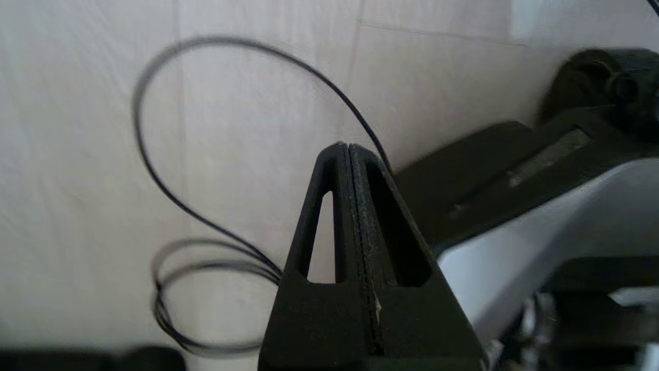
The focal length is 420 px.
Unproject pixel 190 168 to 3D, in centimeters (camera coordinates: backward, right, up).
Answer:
(-57.5, -19.2, 2.4)

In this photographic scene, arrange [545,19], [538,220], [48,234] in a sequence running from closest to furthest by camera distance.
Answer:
[538,220] → [545,19] → [48,234]

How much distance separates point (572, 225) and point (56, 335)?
92.1 centimetres

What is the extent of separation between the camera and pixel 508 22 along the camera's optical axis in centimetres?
46.5

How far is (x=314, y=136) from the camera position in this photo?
55.0 cm

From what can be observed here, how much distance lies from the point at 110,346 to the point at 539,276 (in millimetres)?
819

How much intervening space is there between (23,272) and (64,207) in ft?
0.647

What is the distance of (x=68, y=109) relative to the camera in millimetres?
525

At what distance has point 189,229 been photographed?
64.2 centimetres

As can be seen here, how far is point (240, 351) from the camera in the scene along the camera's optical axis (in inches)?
33.30

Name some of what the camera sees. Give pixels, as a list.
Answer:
- thin black cable (145, 154)

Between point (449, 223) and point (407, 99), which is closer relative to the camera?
point (449, 223)

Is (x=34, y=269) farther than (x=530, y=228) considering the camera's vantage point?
Yes

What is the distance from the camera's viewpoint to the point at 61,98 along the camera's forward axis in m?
0.516

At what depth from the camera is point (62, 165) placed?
572mm

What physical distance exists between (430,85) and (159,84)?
32.9cm

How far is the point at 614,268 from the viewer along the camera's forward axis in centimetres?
37.5

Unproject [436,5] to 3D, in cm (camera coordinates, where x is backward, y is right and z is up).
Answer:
(-45.2, 11.4, 19.4)
